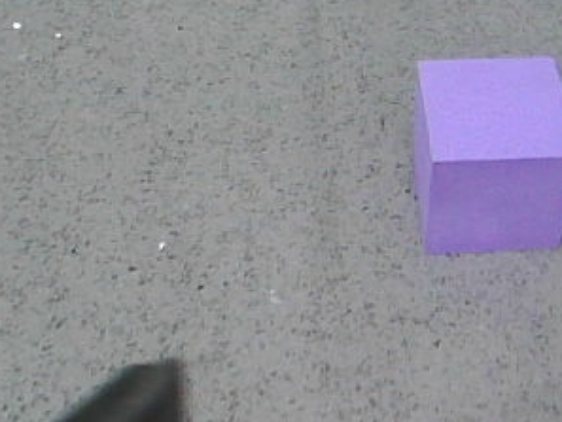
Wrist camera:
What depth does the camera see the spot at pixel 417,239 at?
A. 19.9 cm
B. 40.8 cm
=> B
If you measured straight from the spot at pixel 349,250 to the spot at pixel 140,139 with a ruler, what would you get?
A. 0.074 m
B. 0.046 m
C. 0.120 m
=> C
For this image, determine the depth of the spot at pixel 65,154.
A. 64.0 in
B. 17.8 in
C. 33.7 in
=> B
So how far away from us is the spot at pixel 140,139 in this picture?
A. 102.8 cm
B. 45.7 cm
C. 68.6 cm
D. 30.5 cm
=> B
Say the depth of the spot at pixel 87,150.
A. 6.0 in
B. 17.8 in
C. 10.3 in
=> B
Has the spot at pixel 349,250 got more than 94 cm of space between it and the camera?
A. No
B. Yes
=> A
